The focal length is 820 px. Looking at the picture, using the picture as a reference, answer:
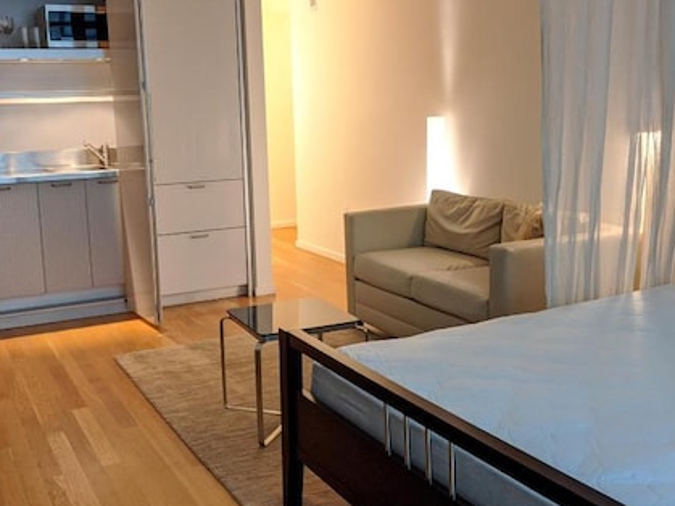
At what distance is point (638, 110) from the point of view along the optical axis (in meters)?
3.51

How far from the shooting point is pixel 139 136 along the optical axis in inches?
191

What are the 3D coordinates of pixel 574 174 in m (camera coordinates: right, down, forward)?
(0.96, -0.32, 3.36)

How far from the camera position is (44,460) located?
3.24 metres

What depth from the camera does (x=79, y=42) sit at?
5.28 metres

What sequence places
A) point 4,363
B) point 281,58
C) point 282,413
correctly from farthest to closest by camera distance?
point 281,58, point 4,363, point 282,413

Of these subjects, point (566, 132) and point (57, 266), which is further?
point (57, 266)

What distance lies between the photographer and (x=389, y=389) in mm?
2127

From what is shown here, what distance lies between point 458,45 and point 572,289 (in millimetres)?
2291

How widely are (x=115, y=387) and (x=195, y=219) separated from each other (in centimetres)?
174

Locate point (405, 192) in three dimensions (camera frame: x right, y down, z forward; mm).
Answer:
(491, -440, 6000)

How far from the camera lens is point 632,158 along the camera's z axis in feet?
11.5

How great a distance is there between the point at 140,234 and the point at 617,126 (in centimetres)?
284

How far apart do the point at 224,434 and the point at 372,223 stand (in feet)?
6.20

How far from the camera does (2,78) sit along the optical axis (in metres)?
5.41

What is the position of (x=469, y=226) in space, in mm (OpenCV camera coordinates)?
(756, -153, 4734)

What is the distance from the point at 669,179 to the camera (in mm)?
3591

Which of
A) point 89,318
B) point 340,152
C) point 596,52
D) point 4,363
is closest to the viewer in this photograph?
point 596,52

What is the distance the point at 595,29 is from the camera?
128 inches

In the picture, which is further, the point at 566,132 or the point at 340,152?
the point at 340,152

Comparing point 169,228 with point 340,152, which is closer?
point 169,228

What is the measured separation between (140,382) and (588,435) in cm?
263

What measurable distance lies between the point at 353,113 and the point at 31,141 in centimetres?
245
